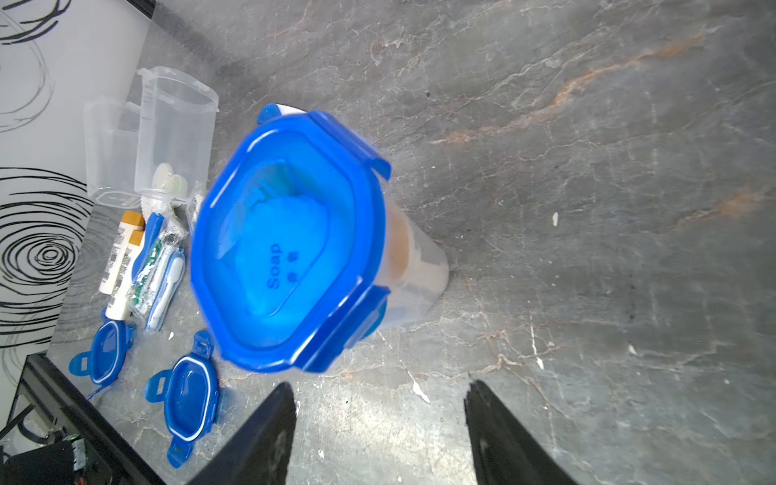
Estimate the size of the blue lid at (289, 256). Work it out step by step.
Physical span ≈ 8.2 cm
Endpoints: (288, 367), (292, 115)
Span in the image = √((292 - 288)² + (367 - 115)²) = 252 px
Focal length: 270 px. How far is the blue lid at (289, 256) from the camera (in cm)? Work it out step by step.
Depth = focal length · physical span / span in the image = 270 · 8.2 / 252 = 8.8 cm
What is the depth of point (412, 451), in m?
0.198
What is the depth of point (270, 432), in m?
0.075
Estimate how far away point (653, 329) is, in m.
0.154
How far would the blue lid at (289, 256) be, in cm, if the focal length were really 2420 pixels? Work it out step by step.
Depth = focal length · physical span / span in the image = 2420 · 8.2 / 252 = 78.7 cm
